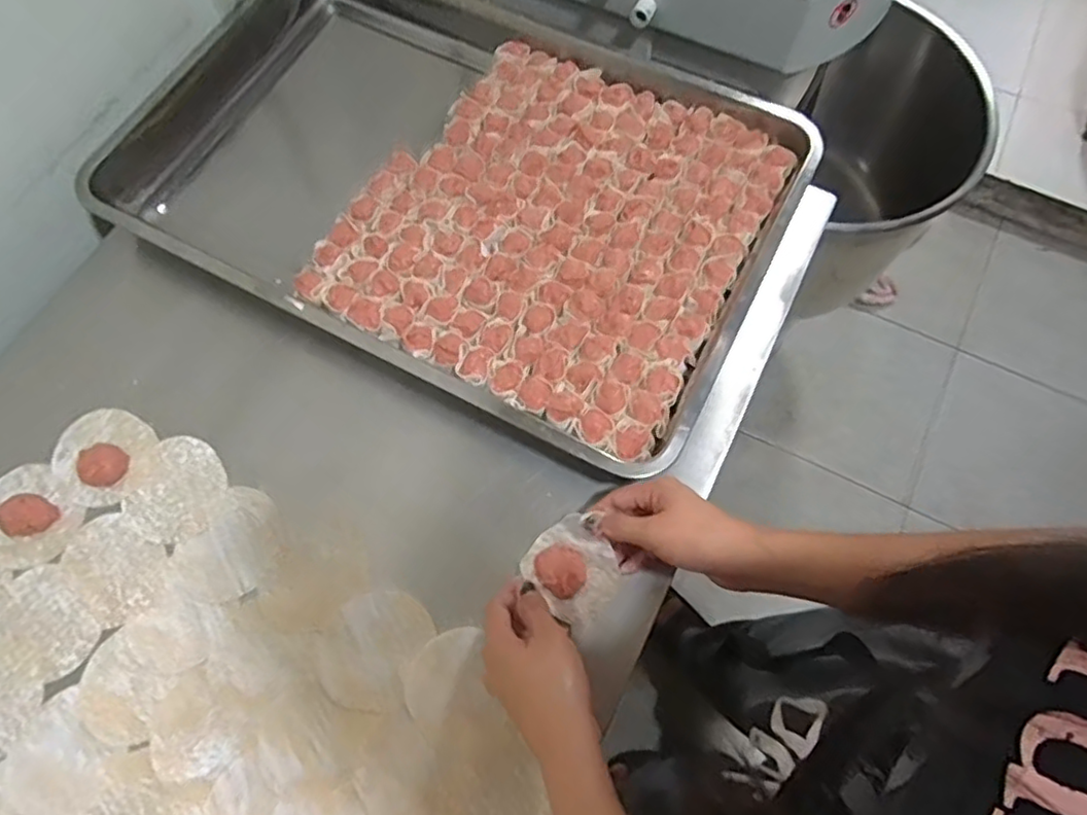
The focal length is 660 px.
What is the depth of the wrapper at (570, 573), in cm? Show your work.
Edge pixels: (542, 532), (608, 603)
Real size ~ 7.4 cm
Size in the image = sqrt((608 - 542)**2 + (603 - 532)**2) = 97 px
Depth = focal length * real size / size in the image = 660 * 7.4 / 97 = 50.4 cm
